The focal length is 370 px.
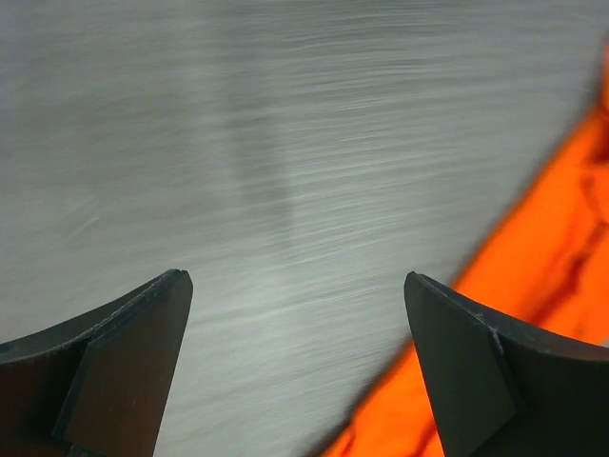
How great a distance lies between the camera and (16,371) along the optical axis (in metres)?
0.058

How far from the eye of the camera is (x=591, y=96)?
1.135 feet

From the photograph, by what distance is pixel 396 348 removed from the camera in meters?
0.335

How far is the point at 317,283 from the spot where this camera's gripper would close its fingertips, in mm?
157

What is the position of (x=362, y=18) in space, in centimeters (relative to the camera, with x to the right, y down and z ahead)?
(4.2, -15.9, 27.8)

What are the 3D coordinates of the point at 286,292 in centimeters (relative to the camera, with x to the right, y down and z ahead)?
(-1.5, 5.0, 29.9)

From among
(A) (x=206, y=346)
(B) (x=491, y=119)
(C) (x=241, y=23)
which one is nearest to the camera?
(C) (x=241, y=23)

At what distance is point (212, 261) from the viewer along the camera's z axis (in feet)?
0.914

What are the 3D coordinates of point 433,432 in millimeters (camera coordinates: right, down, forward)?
(119, 188, 345)

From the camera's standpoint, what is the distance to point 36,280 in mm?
249

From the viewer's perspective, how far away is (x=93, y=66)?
0.237 m

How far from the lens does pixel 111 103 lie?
0.243 meters

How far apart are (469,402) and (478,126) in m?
0.284

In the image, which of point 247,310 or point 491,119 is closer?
point 247,310

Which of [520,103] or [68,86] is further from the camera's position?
[520,103]

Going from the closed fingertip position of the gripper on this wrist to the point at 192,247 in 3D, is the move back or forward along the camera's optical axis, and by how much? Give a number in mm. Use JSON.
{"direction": "forward", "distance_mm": 124}

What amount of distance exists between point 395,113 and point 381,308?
0.536 ft

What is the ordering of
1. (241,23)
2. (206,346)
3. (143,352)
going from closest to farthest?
(143,352)
(241,23)
(206,346)

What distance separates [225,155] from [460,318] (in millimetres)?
211

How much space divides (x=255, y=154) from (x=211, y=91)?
0.171 feet

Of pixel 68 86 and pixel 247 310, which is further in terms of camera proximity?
pixel 247 310

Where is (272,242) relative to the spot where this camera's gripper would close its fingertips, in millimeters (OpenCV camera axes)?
(-22, -9, 139)

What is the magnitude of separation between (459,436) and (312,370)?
229mm

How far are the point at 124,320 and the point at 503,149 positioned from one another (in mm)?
339

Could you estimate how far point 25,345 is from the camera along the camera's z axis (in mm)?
74

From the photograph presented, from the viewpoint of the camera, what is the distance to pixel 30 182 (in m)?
0.239

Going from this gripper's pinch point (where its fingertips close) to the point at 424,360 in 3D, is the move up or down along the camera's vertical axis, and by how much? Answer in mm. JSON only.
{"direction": "down", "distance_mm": 25}
